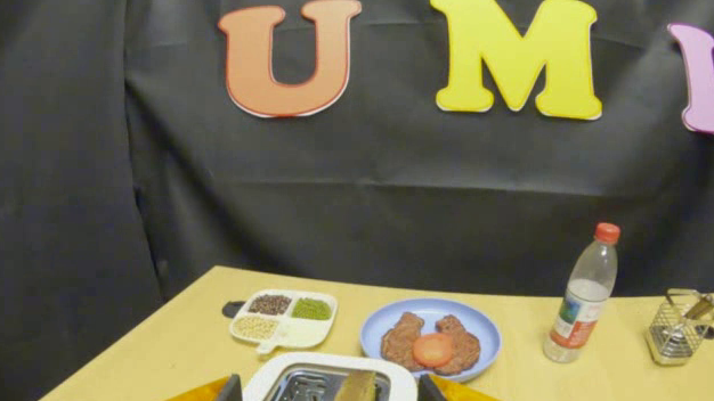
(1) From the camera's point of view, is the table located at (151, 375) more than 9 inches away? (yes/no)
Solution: Yes.
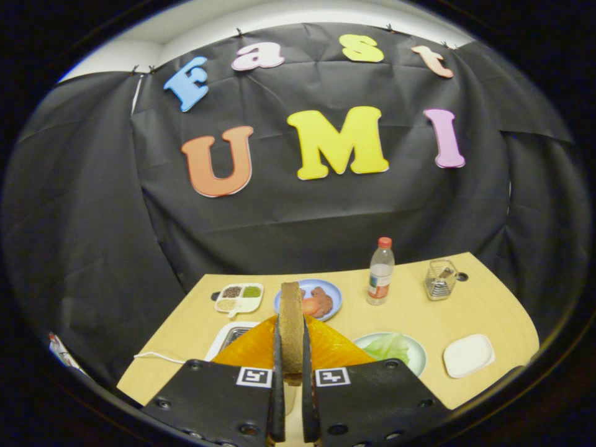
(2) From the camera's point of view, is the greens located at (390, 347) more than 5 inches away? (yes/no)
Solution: Yes.
